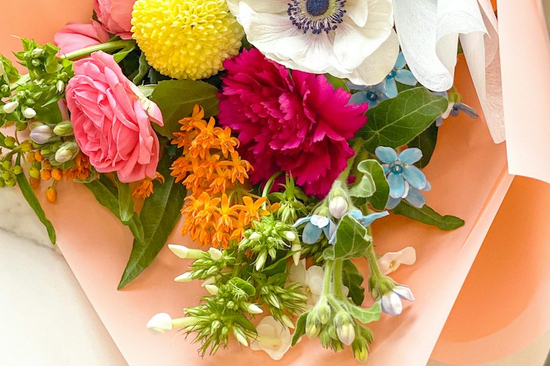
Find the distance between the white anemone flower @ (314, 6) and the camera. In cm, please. 56
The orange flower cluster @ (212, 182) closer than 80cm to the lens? Yes
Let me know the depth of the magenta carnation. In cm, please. 56
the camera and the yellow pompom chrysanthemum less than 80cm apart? Yes
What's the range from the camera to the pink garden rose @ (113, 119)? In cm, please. 54
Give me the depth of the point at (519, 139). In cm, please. 55
